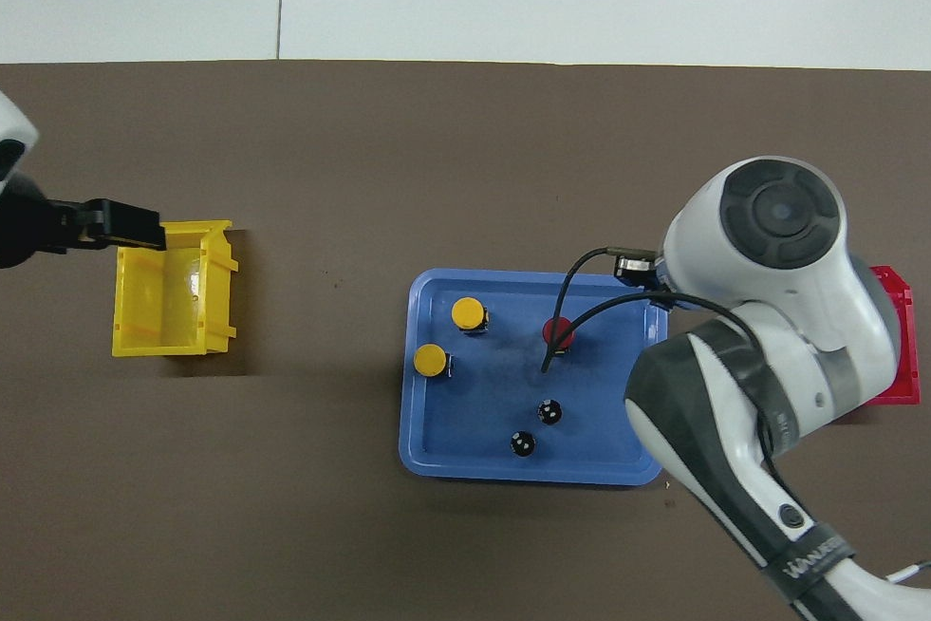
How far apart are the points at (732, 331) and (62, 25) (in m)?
1.05
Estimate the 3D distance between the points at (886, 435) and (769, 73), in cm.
51.1
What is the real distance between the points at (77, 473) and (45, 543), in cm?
9.2
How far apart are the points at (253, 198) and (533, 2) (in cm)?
47.3
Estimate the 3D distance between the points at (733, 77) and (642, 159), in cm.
17.0
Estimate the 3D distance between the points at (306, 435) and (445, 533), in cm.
22.1
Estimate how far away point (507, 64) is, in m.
0.90
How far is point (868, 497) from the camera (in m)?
0.84
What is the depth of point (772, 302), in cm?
40.3
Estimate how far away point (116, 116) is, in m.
0.89
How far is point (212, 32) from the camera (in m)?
0.91
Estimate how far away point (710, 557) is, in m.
0.82
